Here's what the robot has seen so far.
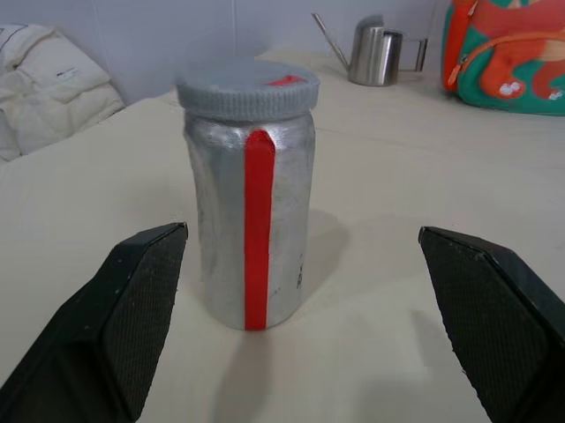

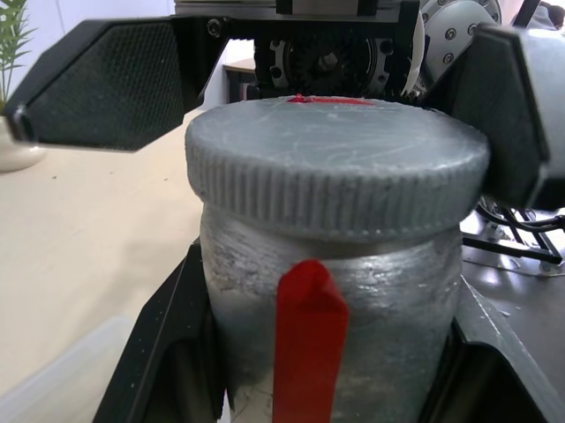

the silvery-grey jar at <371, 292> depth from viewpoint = 55mm
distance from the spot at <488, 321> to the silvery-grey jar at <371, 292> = 25mm
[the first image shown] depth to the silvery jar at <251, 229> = 140mm
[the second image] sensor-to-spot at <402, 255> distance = 55mm
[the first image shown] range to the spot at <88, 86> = 793mm
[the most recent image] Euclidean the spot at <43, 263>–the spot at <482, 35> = 407mm
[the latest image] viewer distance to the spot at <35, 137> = 68mm
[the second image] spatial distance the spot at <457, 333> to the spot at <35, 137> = 88mm
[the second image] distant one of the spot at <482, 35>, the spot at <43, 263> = The spot at <43, 263>
